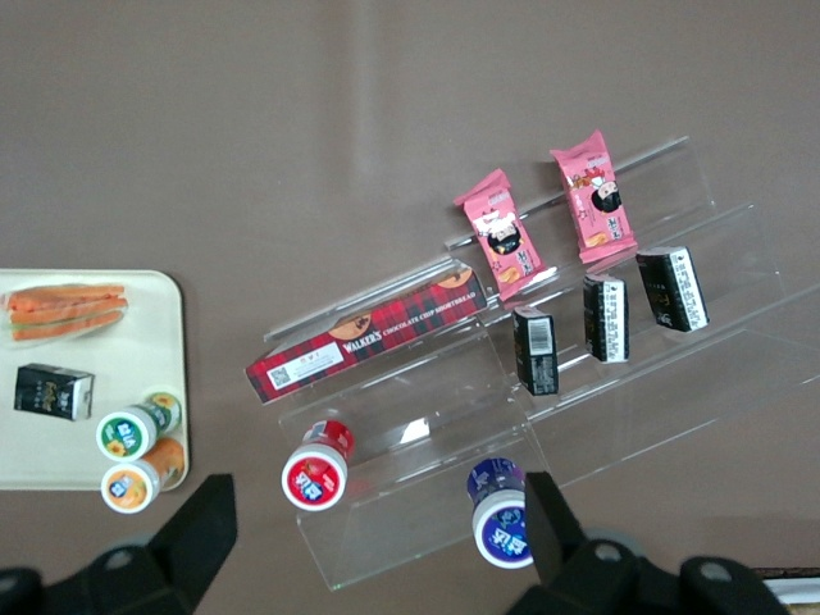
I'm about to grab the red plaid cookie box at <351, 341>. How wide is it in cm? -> Close to 4.3 cm.
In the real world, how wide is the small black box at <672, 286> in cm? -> Roughly 4.9 cm.
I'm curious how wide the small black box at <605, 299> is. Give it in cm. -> About 3.9 cm across.
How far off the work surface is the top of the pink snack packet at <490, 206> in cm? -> Its top is 6.8 cm up.
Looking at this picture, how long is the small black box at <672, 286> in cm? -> It comes to about 7.8 cm.
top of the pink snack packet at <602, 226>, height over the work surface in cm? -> Its top is 6.7 cm up.
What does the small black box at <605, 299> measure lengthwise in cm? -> That's around 7.7 cm.
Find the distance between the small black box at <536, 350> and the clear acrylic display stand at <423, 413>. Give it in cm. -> Somewhere around 19.2 cm.
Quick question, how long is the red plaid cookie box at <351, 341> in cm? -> Somewhere around 23.9 cm.
